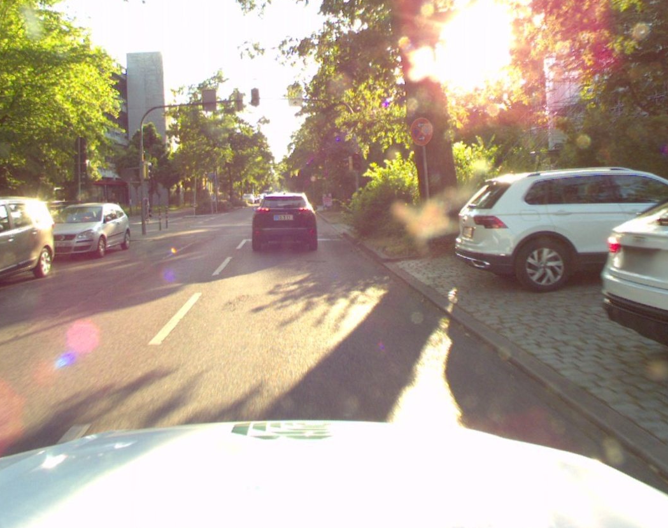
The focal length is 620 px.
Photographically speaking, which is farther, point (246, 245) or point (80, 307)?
point (246, 245)

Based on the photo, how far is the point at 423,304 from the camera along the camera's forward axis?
29.3ft

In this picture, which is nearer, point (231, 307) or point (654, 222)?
point (654, 222)

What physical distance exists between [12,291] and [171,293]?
130 inches

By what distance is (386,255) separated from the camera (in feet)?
46.4

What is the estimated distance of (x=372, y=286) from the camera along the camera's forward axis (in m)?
10.4

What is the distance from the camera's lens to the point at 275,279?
1126cm

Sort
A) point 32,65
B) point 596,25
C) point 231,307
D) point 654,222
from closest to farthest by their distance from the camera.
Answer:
point 654,222
point 231,307
point 596,25
point 32,65

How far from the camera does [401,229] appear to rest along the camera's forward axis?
1623 centimetres

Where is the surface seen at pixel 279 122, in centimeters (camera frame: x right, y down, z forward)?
(-515, -1273, 5517)

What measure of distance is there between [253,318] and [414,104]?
7.80 m

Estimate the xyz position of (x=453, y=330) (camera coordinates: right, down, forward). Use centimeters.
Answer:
(130, 72, 731)

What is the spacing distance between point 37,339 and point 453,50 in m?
10.1

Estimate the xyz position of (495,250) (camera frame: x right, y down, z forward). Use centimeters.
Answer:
(218, -21, 887)

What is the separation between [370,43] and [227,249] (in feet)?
28.6

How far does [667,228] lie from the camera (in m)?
4.67

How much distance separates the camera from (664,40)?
24.0 metres

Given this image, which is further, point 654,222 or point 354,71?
point 354,71

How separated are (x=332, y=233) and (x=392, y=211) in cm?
642

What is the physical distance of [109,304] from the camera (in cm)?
878

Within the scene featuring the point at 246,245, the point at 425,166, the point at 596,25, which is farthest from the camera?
the point at 246,245

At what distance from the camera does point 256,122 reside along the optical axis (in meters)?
55.1

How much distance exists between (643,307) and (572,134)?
10899 mm
